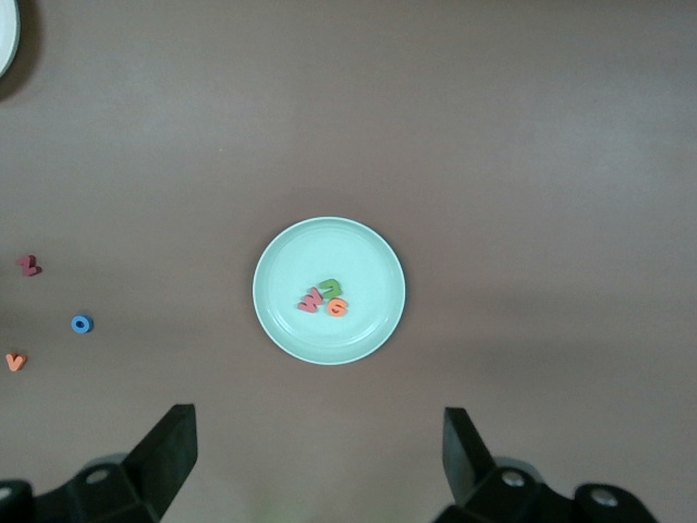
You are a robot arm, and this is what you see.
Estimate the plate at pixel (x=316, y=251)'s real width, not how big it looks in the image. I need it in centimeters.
19.7
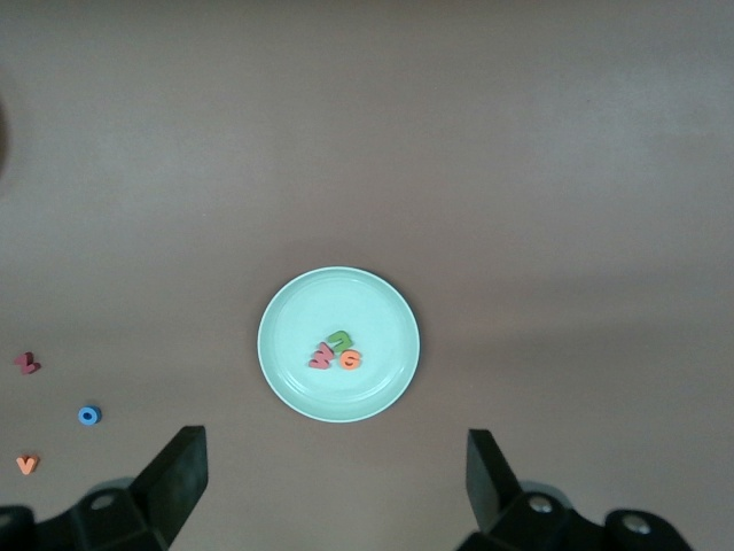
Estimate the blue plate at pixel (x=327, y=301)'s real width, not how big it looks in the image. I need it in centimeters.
19.7
